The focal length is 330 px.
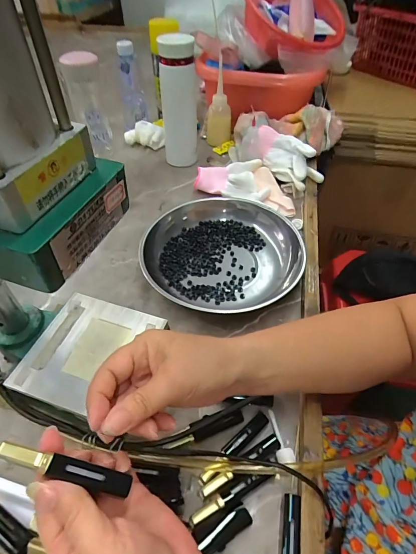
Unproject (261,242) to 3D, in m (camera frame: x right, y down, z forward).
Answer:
(0.084, -0.054, 0.521)

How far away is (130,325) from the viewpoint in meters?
0.366

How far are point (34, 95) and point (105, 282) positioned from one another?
1.062ft

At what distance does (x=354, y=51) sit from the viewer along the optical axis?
774mm

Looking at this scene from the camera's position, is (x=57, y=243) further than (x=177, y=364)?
No

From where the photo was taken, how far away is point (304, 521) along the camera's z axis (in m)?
0.271

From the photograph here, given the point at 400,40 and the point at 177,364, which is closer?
the point at 177,364

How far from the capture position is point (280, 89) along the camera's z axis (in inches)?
24.90

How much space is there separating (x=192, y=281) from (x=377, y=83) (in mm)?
709

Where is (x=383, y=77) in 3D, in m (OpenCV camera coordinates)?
(0.426, -0.486, 0.805)

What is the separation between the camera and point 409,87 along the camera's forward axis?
767 mm

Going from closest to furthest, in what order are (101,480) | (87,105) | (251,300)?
1. (101,480)
2. (251,300)
3. (87,105)

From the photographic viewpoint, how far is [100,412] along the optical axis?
8.70 inches

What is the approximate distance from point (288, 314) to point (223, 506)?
0.763 ft

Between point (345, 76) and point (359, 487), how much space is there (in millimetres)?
836

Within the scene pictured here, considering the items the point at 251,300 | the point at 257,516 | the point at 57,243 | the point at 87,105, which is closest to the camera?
the point at 57,243

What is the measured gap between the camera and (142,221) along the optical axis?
1.825 feet

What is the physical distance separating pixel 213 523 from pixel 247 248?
352 mm

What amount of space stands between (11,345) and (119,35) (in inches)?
56.69

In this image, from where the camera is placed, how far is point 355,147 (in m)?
0.653

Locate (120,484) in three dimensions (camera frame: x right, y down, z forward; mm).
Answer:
(-57, 134, 214)

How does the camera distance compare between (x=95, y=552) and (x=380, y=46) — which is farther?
(x=380, y=46)

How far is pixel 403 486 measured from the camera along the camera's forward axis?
0.331 m
